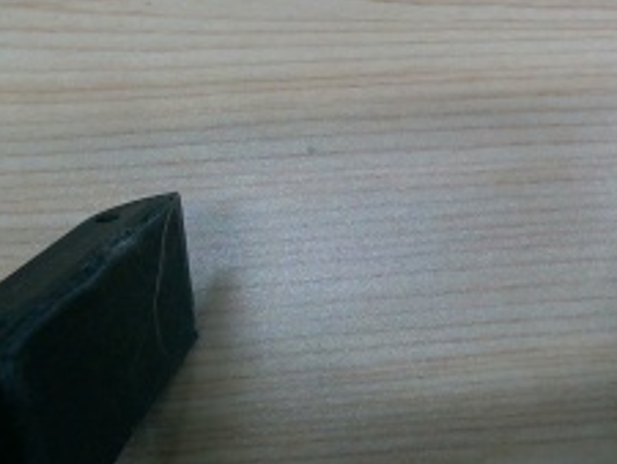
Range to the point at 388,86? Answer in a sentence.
The distance between the lens and the point at 388,86 is 11.3 centimeters.
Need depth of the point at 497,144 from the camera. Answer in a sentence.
Along the camera's viewing axis, the point at 497,144 is 10.5 centimeters out.
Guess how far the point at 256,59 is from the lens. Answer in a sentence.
Measured from the camera, the point at 256,59 is 12.0 centimeters away.
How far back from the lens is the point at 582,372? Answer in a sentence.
In camera coordinates, the point at 582,372 has a depth of 8.8 centimeters.
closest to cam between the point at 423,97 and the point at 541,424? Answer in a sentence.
Looking at the point at 423,97 and the point at 541,424, the camera sits closer to the point at 541,424.
